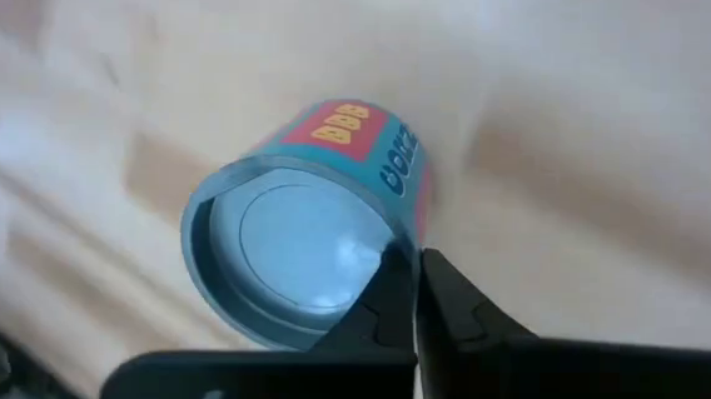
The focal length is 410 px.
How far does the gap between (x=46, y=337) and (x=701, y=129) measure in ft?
1.30

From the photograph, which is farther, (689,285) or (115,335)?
(115,335)

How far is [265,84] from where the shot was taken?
18.4cm

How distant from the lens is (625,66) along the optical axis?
0.13 metres

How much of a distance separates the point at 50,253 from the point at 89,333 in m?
0.06

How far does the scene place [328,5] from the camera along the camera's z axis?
165 mm

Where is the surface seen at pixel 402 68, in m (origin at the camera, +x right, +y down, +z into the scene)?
(0.019, -0.052, 0.160)

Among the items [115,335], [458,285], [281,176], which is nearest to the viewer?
[458,285]

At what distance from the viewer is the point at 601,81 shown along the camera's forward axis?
13.5cm

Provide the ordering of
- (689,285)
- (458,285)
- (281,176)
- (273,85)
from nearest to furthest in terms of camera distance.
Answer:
(458,285) → (281,176) → (689,285) → (273,85)

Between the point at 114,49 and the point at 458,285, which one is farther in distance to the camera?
the point at 114,49

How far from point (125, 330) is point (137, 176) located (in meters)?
0.11

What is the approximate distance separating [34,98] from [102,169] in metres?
0.06

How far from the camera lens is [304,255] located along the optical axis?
4.83 inches

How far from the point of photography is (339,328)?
0.07m

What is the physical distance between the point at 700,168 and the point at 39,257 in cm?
36.6

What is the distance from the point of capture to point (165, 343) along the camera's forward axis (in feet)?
0.82

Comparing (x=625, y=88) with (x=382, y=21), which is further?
(x=382, y=21)

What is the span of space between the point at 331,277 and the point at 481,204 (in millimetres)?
71

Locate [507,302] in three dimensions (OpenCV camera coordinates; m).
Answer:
(0.062, 0.042, 0.164)

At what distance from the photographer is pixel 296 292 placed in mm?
128

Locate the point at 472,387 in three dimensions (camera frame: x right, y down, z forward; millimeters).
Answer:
(17, 27, 58)

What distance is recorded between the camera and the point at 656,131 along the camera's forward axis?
0.13m
